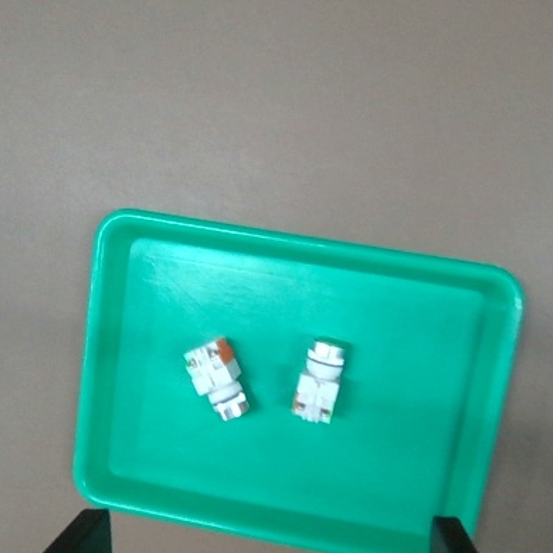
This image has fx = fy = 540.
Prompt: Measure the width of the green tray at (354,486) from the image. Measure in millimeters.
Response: About 339 mm.

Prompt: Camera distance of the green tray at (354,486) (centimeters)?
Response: About 46.6 cm.

